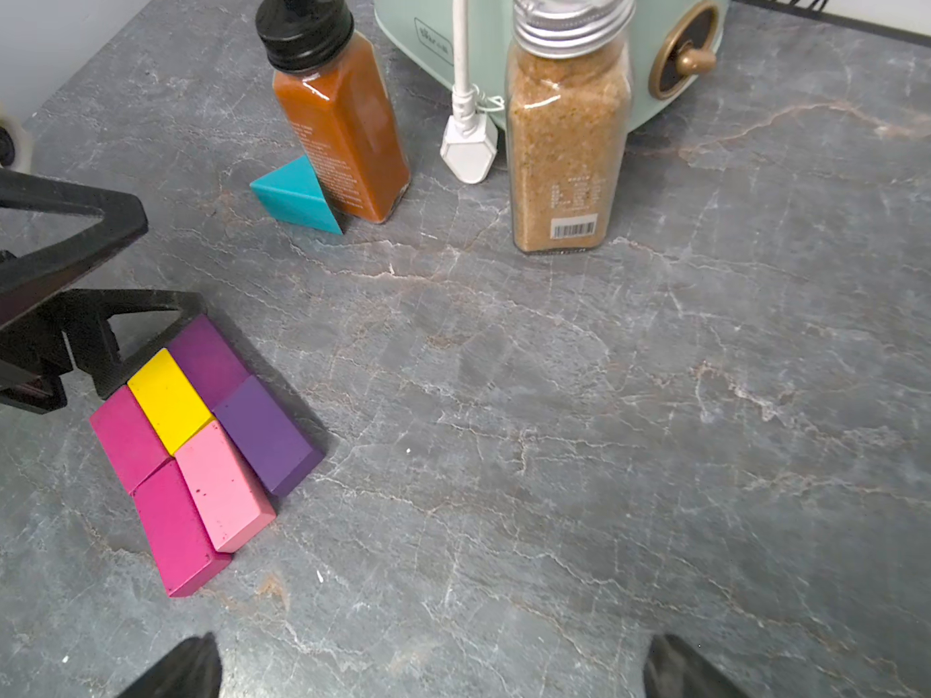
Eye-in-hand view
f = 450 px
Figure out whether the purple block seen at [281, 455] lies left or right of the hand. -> Left.
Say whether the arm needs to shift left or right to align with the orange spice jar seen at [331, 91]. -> Left.
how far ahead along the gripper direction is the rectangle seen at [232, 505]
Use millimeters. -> 119 mm.
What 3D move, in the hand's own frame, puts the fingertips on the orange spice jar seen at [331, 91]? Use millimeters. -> Left by 49 mm, up by 115 mm, forward by 186 mm.
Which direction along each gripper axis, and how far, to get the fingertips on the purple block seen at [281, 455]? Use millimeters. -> Left by 79 mm, down by 39 mm, forward by 133 mm.
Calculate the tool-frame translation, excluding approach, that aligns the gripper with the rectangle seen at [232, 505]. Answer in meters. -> Left by 0.102 m, down by 0.058 m.
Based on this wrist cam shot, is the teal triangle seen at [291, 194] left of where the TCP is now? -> Yes.
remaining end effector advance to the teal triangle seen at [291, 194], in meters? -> 0.232 m.
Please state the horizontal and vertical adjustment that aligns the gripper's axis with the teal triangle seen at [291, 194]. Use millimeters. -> Left by 87 mm, up by 70 mm.
